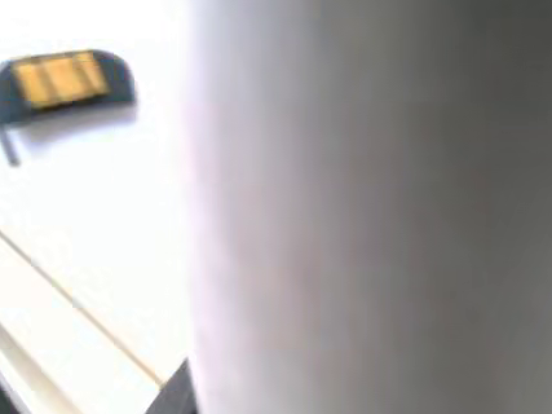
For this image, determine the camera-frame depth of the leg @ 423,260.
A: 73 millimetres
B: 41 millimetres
B

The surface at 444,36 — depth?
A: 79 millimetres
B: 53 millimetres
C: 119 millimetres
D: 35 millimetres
D

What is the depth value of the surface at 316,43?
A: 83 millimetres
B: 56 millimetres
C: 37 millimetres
C

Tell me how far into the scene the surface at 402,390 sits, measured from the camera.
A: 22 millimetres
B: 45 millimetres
B

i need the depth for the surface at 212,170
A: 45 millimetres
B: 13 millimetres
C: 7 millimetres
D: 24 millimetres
A

